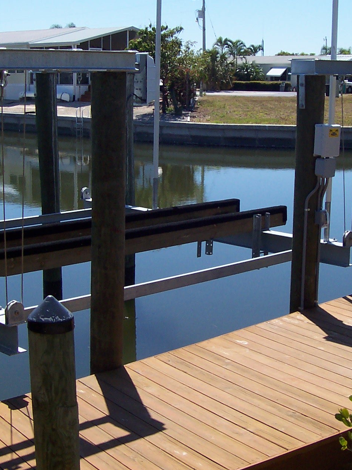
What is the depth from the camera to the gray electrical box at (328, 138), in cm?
592.2
